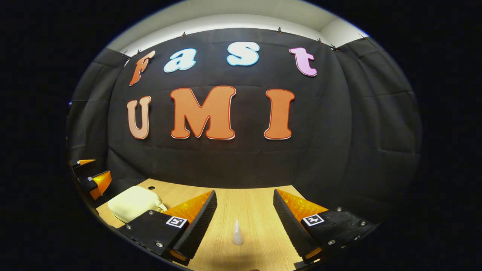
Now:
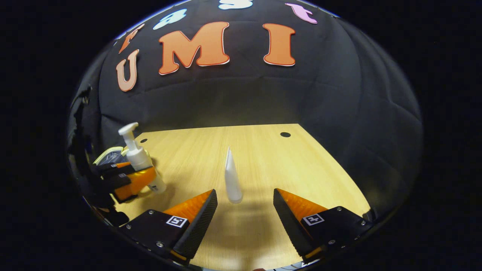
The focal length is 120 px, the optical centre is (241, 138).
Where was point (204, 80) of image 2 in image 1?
[211, 150]
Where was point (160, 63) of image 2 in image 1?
[172, 124]
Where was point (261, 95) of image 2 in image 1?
[260, 165]
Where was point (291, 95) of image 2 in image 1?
[286, 163]
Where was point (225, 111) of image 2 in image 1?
[228, 177]
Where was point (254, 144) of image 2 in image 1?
[252, 208]
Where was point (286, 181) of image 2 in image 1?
[275, 237]
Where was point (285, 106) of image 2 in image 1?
[280, 173]
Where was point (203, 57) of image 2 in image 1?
[211, 130]
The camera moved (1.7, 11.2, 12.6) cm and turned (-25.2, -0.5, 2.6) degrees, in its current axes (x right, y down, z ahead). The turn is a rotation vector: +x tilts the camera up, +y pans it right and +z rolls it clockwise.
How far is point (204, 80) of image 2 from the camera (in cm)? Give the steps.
Match in image 1: (211, 150)
Lens distortion: too large to triangulate
Depth by eye ~ 48.5 cm
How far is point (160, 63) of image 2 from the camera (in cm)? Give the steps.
Match in image 1: (172, 124)
Lens distortion: too large to triangulate
Depth by eye ~ 37.0 cm
